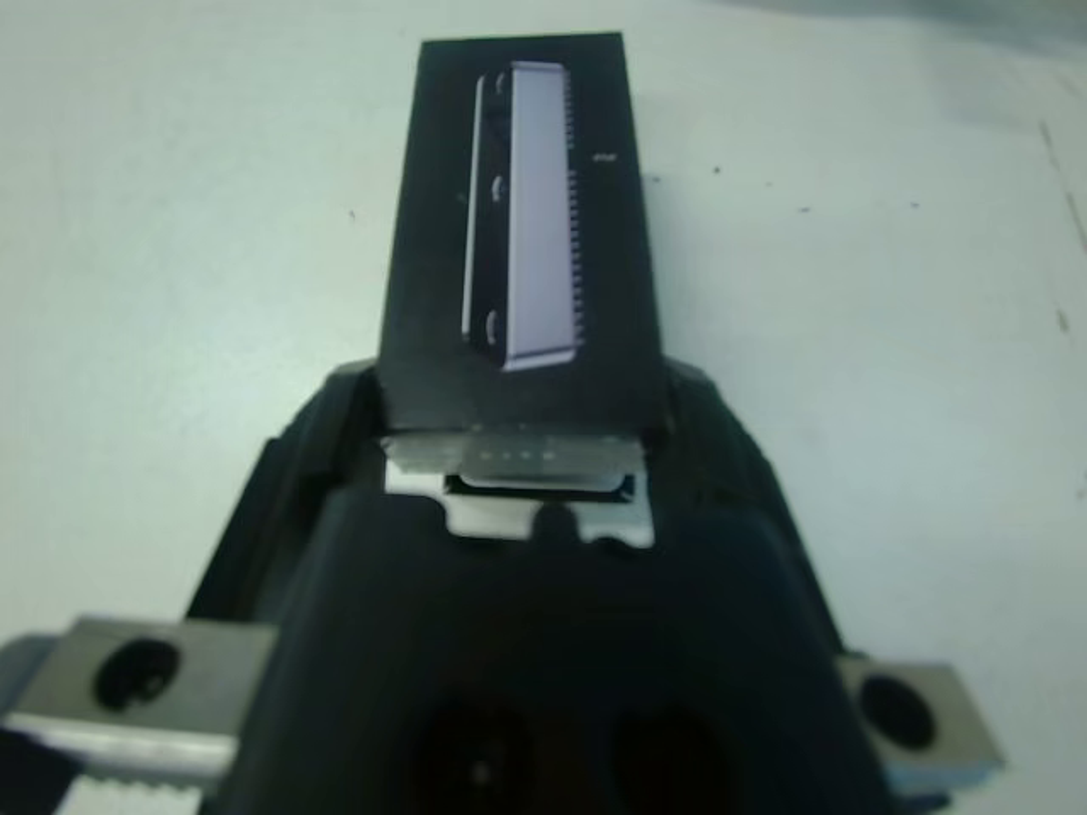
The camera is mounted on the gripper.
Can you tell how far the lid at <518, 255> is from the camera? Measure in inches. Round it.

4 inches

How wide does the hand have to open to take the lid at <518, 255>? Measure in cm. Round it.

5 centimetres

